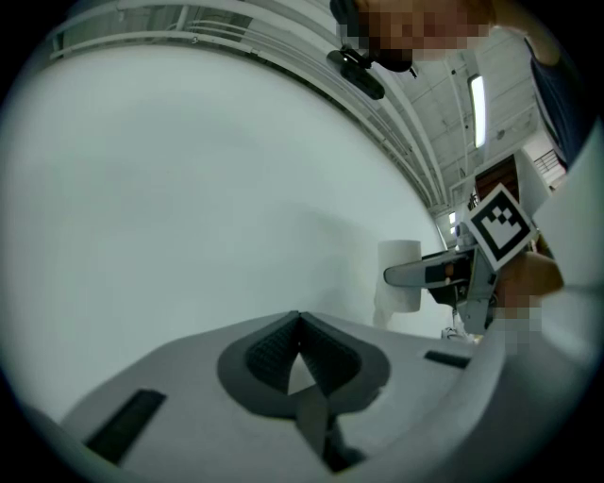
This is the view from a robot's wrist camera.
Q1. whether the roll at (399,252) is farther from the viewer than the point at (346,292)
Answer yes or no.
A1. no

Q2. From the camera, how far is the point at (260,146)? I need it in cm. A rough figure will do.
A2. 23 centimeters

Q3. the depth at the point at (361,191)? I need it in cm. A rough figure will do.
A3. 40 centimeters

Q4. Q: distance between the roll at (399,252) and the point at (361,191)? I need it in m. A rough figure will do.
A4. 0.29 meters

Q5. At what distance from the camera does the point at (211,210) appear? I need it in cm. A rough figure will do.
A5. 15 centimeters

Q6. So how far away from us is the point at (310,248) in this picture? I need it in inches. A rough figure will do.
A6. 8 inches

